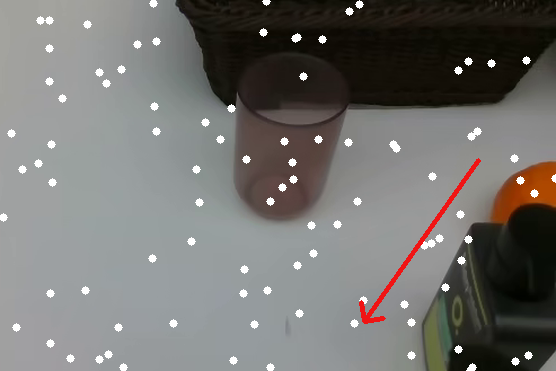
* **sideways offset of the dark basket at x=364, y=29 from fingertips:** Right by 4 inches.
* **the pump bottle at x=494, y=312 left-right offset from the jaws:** Right by 5 inches.
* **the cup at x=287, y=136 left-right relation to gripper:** Right.
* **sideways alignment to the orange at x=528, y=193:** Right by 8 inches.
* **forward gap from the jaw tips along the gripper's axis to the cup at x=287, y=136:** 11 inches.
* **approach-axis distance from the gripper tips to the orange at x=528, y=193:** 12 inches.
